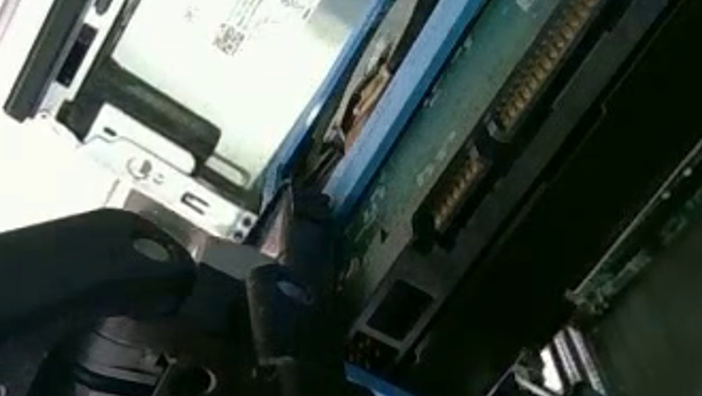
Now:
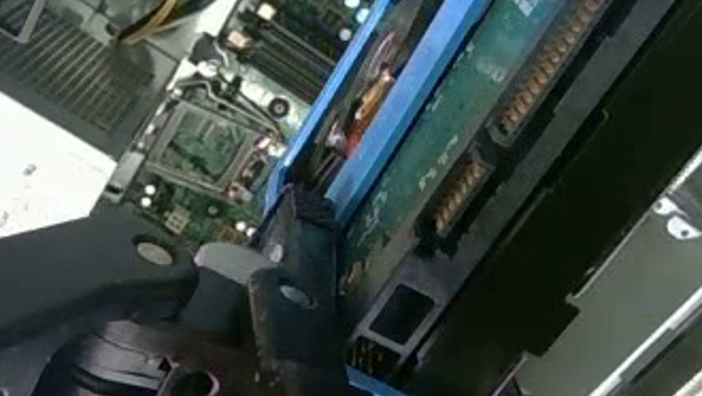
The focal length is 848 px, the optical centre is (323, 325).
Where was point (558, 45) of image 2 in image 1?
moved
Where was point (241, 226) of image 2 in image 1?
hidden
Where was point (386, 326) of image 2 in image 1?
moved
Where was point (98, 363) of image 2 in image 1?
moved
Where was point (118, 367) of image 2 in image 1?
moved
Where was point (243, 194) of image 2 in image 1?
hidden
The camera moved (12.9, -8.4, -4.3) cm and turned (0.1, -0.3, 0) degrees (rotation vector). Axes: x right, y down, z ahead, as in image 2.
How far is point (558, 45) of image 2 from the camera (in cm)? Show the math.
In image 1: it moved, so can't triangulate
Depth ≈ 10.5 cm
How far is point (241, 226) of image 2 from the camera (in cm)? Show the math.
In image 1: hidden, so can't triangulate
Depth ≈ 50.4 cm
